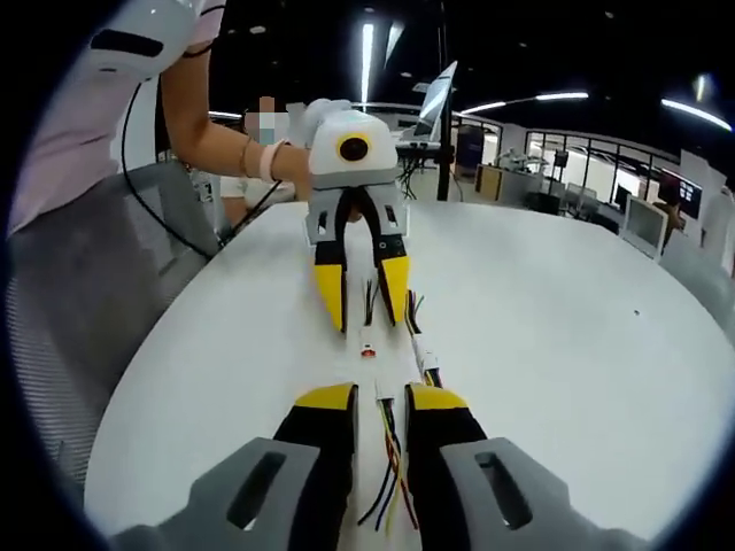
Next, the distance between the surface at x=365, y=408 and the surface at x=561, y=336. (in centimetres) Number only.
18.6
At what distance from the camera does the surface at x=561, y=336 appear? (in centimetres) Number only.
17.4
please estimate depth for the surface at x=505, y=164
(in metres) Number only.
4.376
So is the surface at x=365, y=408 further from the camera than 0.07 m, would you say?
Yes
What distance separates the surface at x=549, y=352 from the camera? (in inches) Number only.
6.3
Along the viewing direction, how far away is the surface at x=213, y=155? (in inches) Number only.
10.5
